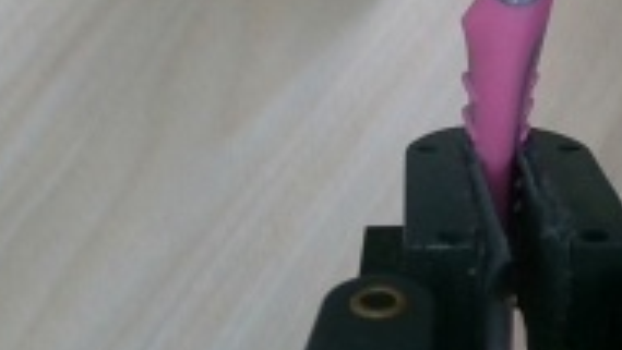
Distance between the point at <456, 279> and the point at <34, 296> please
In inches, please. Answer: About 5.8 in
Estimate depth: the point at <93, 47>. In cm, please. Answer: About 21.0 cm
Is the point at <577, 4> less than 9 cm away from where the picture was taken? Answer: No
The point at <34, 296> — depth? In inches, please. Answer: About 7.6 in
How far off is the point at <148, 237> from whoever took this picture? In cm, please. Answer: About 19.3 cm
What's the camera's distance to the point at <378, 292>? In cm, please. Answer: About 7.2 cm
